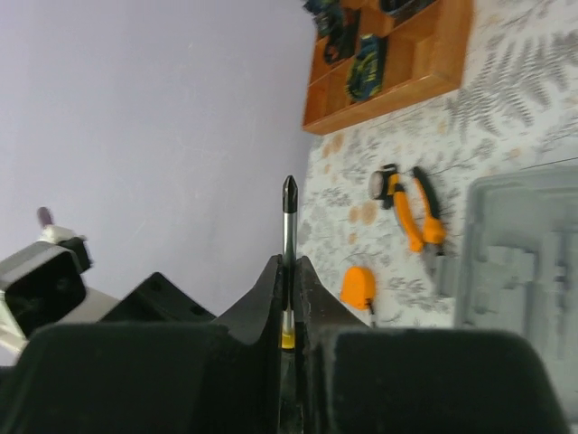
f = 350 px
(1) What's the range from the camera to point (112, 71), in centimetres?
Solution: 64.7 centimetres
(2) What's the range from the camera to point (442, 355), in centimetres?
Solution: 3.2 centimetres
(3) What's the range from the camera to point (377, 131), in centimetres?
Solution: 54.8 centimetres
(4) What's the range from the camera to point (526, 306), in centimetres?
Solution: 29.2 centimetres
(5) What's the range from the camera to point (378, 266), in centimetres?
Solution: 49.7 centimetres
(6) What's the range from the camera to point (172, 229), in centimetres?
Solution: 71.5 centimetres
